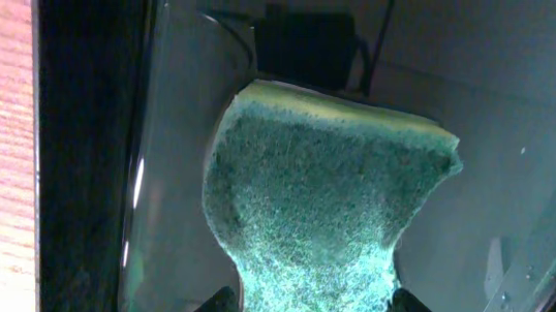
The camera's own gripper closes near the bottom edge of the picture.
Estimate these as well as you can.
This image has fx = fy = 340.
What's the offset between my fingertips and the green sponge, per axis of my own frame, in centimetres? No need to be exact. Answer in JSON. Positive means right and down and forward.
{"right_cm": 0, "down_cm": -4, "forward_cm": 1}
